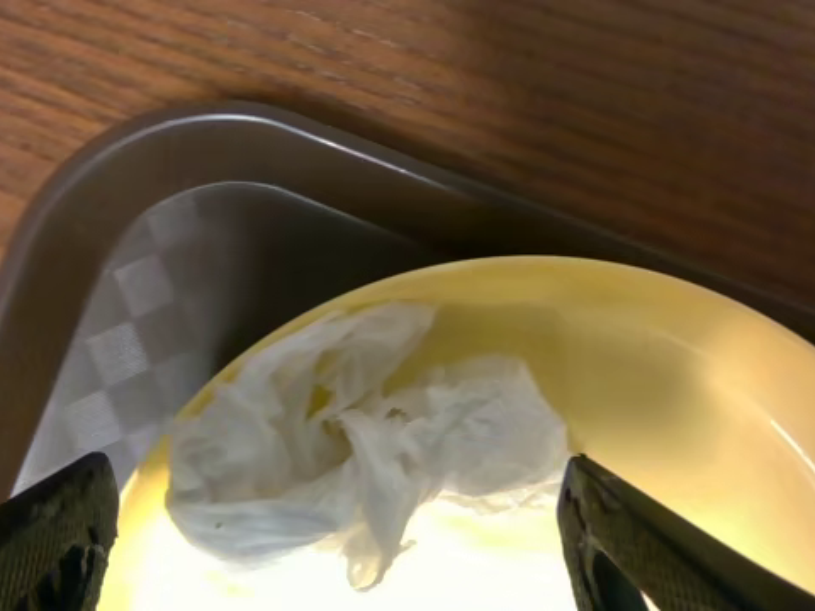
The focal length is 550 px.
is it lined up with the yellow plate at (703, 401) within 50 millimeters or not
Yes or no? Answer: No
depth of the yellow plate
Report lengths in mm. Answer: 119
